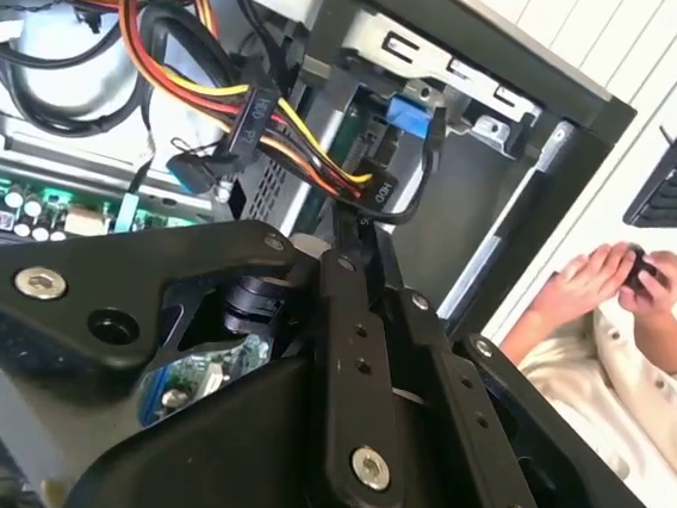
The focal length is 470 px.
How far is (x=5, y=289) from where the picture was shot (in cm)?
6.4

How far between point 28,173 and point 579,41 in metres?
0.398

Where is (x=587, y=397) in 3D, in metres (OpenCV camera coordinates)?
(0.404, 0.234, 0.761)

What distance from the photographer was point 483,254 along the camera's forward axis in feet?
0.668

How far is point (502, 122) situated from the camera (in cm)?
17.9

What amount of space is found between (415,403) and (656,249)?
0.834m

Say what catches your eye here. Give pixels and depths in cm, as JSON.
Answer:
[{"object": "keyboard", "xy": [676, 190], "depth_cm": 64.6}]

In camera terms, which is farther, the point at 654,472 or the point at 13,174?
the point at 654,472

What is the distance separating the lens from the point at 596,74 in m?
0.391

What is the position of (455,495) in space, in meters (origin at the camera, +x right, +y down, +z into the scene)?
(0.018, 0.037, 0.072)

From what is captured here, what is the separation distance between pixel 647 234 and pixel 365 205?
2.399ft

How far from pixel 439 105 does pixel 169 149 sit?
7.50 inches

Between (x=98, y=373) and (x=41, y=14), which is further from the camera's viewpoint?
(x=41, y=14)

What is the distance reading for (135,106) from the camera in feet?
0.821

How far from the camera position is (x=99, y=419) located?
63mm

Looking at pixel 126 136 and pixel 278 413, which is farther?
pixel 126 136

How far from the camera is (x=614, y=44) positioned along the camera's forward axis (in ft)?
1.247

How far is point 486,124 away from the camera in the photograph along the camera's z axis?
0.177m
